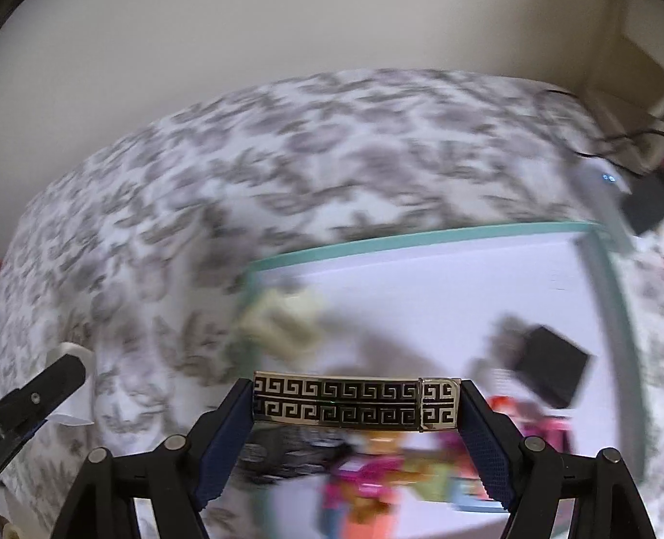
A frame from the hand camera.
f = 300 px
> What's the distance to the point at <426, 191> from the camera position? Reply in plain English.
Somewhere near 0.248 m.
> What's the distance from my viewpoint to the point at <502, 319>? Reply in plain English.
0.191 m from the camera.
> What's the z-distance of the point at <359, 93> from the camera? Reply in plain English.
I'd estimate 0.327 m.
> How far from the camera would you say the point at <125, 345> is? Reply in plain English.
Estimated at 0.235 m.
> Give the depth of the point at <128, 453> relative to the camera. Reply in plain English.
That's 0.189 m.
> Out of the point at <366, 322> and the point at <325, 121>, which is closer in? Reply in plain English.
The point at <366, 322> is nearer.
